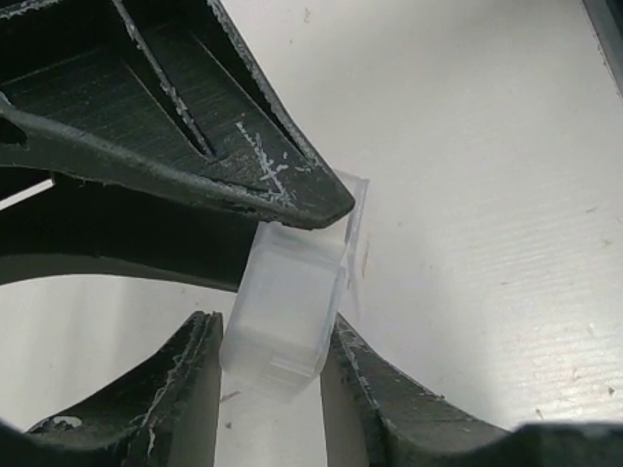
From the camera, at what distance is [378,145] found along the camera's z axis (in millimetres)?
334

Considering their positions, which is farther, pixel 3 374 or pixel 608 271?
pixel 3 374

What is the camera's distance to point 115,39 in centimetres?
13.5

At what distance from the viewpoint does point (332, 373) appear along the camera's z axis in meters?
0.11

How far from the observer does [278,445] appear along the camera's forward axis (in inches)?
10.97

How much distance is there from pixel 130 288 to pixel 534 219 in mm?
273

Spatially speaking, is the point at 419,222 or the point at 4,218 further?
the point at 419,222

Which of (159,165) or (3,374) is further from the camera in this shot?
(3,374)

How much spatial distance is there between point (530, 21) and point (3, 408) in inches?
17.99

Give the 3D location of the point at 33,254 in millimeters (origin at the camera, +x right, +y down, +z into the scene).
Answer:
(-82, 6, 153)

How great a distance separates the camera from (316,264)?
0.417ft

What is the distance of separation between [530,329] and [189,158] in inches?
7.34

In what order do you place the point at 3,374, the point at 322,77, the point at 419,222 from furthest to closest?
the point at 3,374 > the point at 322,77 > the point at 419,222

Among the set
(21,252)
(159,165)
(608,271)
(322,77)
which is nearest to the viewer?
(159,165)

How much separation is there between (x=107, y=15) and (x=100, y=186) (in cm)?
5.0

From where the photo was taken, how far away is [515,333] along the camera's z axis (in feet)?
0.82

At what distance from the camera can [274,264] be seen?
12.6 centimetres

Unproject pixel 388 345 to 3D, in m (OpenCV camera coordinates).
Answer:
(0.039, 0.057, 0.275)

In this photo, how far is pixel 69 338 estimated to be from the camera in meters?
0.40

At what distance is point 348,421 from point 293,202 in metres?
0.06

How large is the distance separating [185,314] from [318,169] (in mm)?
243

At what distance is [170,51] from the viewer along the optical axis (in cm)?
14.0

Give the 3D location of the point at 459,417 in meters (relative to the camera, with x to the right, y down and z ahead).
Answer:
(0.022, 0.027, 0.080)
